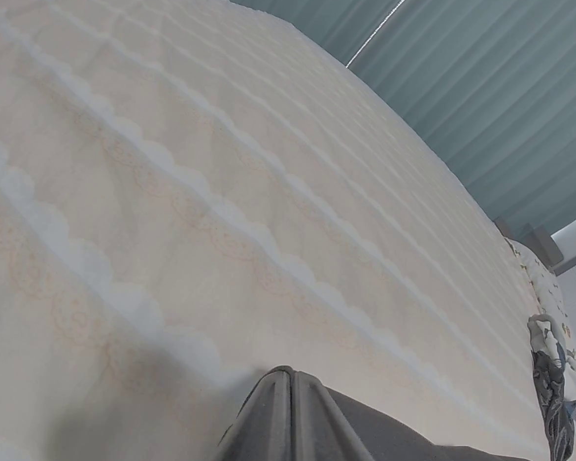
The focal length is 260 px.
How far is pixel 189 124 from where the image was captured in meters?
0.18

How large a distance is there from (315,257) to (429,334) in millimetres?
137

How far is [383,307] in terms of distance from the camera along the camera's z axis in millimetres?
185

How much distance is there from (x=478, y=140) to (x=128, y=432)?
1718 millimetres

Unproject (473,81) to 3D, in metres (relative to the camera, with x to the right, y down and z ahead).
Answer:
(0.968, -0.798, 1.058)

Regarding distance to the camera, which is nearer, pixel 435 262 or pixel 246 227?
pixel 246 227

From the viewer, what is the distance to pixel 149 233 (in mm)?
114

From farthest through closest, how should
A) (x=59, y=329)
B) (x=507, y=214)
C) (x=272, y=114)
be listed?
(x=507, y=214) > (x=272, y=114) > (x=59, y=329)

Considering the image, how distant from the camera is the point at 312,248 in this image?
175 millimetres

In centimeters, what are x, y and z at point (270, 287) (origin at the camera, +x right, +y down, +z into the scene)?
(-1.0, 3.1, 13.7)

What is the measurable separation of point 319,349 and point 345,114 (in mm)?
413

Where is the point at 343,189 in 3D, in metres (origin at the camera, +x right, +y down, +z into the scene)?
(0.055, -0.042, 0.253)

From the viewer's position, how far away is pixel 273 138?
0.23 meters

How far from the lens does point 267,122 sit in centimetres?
24.4

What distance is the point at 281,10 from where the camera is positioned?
46.78 inches

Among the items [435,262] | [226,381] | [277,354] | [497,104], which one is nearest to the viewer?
[226,381]

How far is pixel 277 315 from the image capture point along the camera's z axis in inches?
5.12

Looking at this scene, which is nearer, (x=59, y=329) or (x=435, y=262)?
(x=59, y=329)

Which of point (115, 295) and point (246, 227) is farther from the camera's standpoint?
point (246, 227)

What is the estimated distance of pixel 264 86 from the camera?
29.7 cm

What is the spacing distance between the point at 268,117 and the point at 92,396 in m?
0.26

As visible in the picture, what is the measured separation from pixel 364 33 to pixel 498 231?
4.021ft

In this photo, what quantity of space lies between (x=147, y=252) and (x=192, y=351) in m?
0.05
